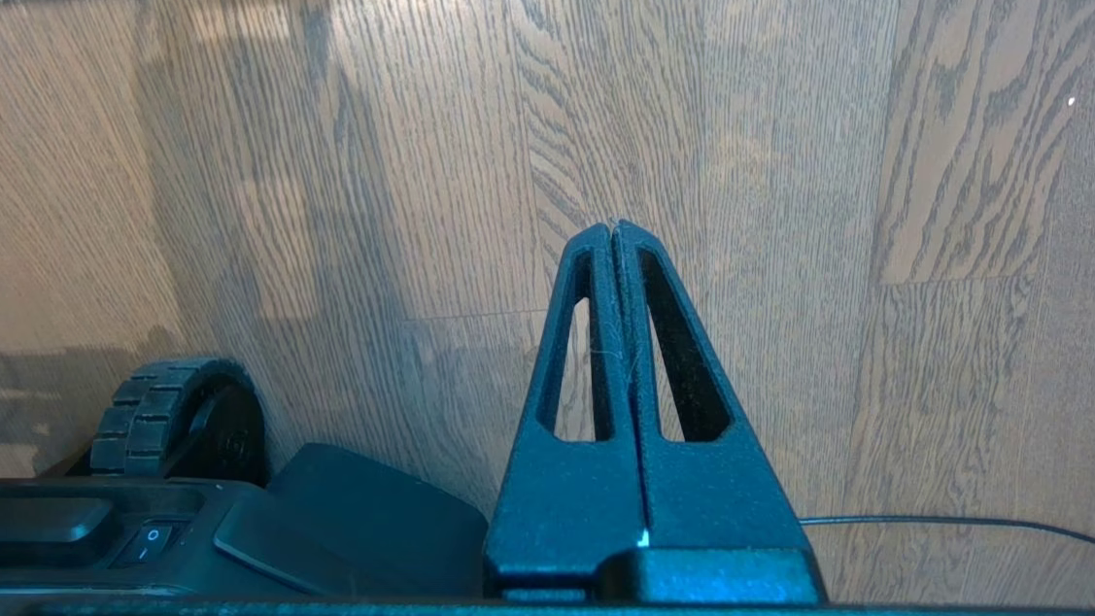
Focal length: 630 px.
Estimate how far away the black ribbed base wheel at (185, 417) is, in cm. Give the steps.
True size ≈ 12.2 cm
Endpoints: (104, 413), (263, 422)
Apparent size = √((263 - 104)² + (422 - 413)²) = 159 px
Distance from the camera = focal length × true size / apparent size = 630 × 12.2 / 159 = 48.3 cm
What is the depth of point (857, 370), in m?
0.508
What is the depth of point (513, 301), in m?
0.503
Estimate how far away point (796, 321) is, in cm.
49.3
